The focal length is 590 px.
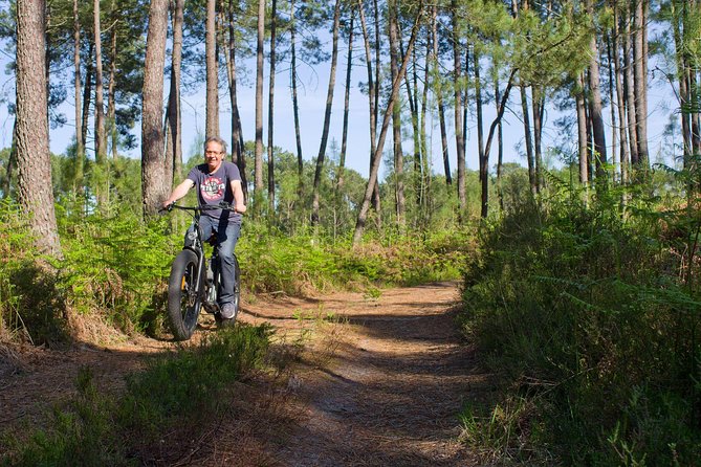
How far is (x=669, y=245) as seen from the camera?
4.61 m

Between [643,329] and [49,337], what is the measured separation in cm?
437

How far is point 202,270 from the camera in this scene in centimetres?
568

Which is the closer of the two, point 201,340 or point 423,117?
point 201,340

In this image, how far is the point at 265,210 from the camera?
1249 centimetres

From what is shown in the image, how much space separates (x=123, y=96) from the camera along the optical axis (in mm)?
34562

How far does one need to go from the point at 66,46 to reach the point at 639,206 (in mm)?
33277

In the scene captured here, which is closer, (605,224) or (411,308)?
(605,224)

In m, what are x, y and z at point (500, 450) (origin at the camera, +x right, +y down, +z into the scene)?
(0.81, 1.17, 3.18)

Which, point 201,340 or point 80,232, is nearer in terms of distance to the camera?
point 201,340

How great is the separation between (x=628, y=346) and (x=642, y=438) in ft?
2.79

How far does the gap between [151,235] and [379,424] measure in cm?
349

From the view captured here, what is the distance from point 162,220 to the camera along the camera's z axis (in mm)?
6875

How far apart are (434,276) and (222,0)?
66.1 feet

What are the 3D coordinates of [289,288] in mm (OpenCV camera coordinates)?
(-1074, 972, 10445)

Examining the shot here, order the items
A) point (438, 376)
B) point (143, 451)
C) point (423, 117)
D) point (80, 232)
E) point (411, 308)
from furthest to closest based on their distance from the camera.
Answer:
point (423, 117)
point (411, 308)
point (80, 232)
point (438, 376)
point (143, 451)

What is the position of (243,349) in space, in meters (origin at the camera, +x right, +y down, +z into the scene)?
(-0.78, 0.84, 4.30)

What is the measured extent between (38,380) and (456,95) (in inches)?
743

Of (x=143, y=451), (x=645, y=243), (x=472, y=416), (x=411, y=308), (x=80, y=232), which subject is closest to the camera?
(x=143, y=451)

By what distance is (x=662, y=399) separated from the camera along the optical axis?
8.55 feet

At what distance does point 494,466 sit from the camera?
3.07 m

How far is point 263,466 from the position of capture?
2994 millimetres

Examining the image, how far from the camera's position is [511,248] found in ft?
21.1
